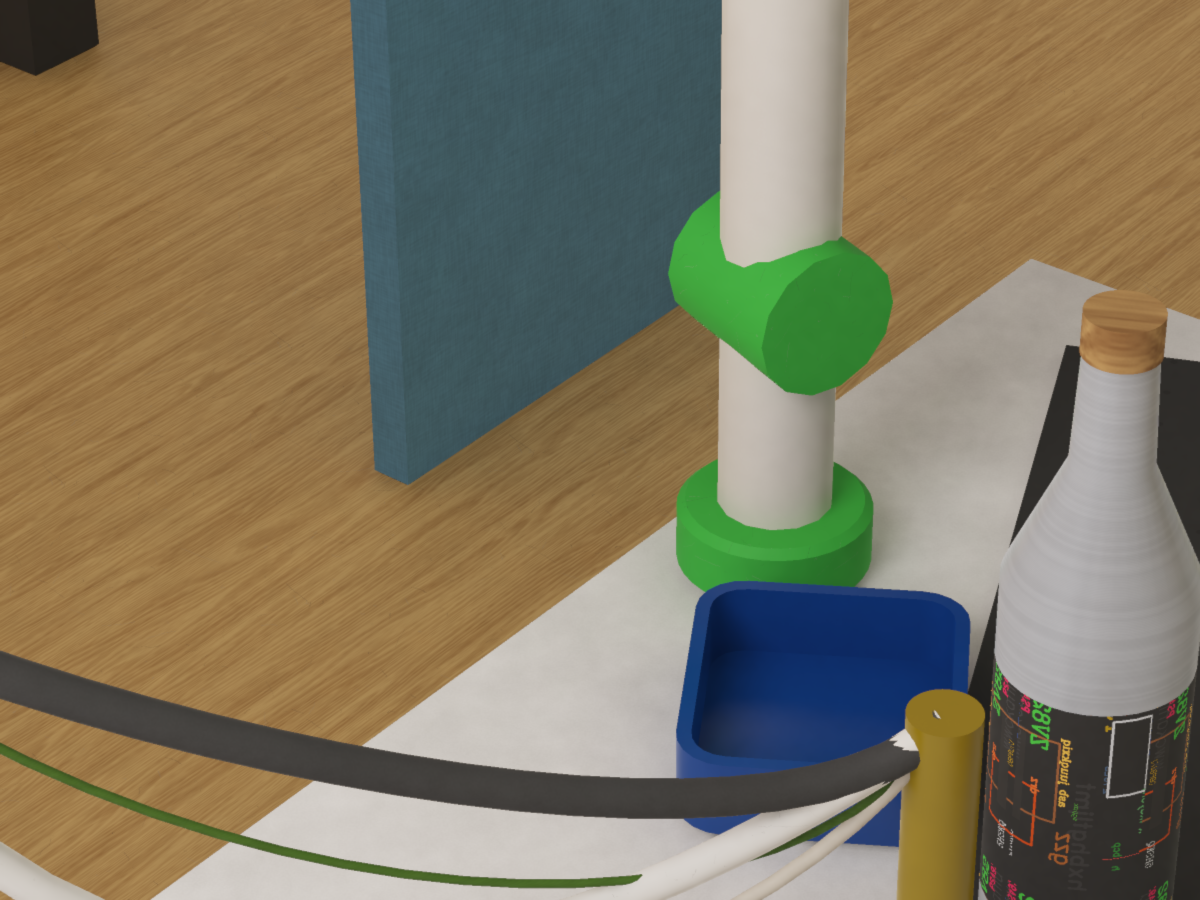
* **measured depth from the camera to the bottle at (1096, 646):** 127 cm.
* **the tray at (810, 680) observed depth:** 155 cm.
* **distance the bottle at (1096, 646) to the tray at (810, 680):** 30 cm.
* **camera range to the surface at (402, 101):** 314 cm.
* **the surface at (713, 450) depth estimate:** 340 cm.
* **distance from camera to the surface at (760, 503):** 159 cm.
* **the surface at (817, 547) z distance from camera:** 159 cm.
